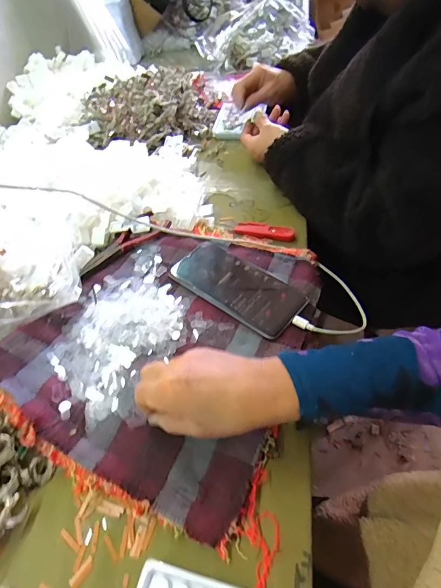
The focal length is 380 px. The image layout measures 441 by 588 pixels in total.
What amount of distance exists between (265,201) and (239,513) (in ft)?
1.430

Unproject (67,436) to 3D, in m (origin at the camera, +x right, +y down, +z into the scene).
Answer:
(-0.137, 0.127, 0.338)

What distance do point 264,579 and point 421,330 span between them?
0.250 m

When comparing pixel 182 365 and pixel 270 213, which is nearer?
pixel 182 365

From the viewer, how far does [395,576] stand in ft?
1.141

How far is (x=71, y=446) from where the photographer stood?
0.335 meters

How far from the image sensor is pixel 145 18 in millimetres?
1134

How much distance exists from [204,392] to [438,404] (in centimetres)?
20.4

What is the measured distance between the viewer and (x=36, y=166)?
0.650 m

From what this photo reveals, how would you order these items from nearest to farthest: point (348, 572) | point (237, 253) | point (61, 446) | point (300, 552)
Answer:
point (300, 552) → point (61, 446) → point (348, 572) → point (237, 253)

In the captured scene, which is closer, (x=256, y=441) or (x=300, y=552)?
(x=300, y=552)

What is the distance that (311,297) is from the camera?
0.437 metres

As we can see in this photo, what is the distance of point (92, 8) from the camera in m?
0.939

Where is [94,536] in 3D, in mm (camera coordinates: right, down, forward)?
(-102, 195, 304)

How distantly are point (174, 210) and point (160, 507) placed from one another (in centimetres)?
38.4

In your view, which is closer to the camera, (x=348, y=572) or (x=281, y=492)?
(x=281, y=492)

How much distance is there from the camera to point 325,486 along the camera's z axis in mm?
1008

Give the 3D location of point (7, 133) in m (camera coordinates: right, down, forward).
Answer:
(-0.454, -0.341, 0.806)

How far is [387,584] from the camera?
34.9 cm

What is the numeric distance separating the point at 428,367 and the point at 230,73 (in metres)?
0.957

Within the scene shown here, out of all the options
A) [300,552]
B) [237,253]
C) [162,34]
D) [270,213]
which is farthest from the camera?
[162,34]

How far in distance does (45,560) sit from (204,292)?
0.283 m

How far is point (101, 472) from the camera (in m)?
0.323
